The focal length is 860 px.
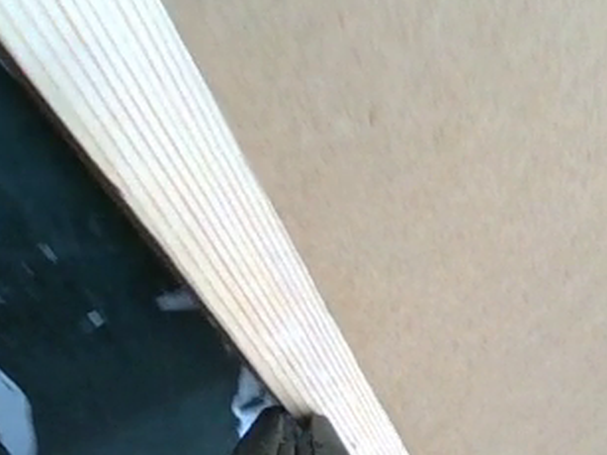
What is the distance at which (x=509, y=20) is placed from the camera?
144mm

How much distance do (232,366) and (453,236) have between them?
0.050 meters

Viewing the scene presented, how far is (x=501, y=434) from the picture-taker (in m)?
0.236

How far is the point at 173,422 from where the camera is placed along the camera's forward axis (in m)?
0.154

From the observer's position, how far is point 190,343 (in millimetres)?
146

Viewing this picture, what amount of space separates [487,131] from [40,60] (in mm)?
87

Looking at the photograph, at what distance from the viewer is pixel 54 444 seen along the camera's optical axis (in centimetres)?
13.9

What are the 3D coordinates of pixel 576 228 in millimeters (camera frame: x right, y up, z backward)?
(63, -1, -197)

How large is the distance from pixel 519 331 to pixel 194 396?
9.0 cm

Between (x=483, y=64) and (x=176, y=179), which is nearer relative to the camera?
(x=176, y=179)

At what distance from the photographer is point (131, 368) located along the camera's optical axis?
5.53 inches

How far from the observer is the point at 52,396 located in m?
0.133

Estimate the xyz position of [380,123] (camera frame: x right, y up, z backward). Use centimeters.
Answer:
(1.2, 1.6, -14.0)

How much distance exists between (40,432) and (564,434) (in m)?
0.183

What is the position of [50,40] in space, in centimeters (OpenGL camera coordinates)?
(-2.8, 2.0, -9.7)

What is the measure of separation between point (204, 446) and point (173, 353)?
3.0 centimetres

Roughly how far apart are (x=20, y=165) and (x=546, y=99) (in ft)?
0.324

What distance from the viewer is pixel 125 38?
0.336 ft

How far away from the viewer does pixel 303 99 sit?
0.128m
